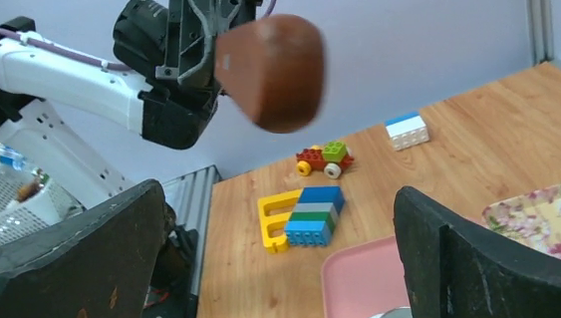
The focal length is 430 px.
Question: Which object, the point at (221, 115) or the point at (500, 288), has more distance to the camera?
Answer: the point at (221, 115)

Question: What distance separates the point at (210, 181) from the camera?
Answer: 90.9 centimetres

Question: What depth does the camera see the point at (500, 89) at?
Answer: 78.3 centimetres

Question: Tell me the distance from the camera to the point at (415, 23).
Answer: 80.8 centimetres

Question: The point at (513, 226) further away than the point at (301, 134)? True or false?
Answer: false

